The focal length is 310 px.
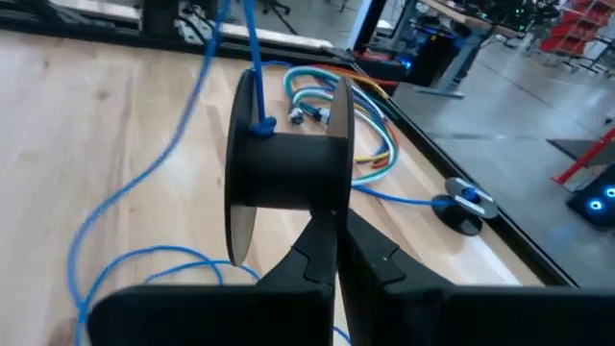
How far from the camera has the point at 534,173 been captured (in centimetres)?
242.2

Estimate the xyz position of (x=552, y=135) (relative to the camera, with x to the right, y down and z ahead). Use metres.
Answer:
(2.557, -0.355, 3.189)

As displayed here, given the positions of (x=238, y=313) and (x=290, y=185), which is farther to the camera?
(x=290, y=185)

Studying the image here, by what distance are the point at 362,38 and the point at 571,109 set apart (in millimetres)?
3662

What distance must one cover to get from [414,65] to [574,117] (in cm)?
242.5

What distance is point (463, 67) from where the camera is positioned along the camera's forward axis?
3.402 meters

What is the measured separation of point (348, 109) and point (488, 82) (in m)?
4.736

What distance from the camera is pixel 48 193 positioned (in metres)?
0.256

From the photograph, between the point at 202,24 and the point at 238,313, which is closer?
the point at 238,313

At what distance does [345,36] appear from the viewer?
368.9 centimetres

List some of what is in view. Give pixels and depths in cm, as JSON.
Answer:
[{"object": "black spool", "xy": [284, 173], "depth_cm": 11.7}]

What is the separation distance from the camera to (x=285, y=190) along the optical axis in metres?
0.119

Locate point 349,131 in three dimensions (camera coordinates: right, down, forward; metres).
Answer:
(0.015, -0.014, 0.110)

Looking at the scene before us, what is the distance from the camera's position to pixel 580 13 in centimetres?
476.4

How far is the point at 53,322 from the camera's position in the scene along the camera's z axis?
191mm

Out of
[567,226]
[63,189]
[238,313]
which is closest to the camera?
[238,313]

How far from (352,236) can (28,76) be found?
0.457 m

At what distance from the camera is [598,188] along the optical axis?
2.042 metres
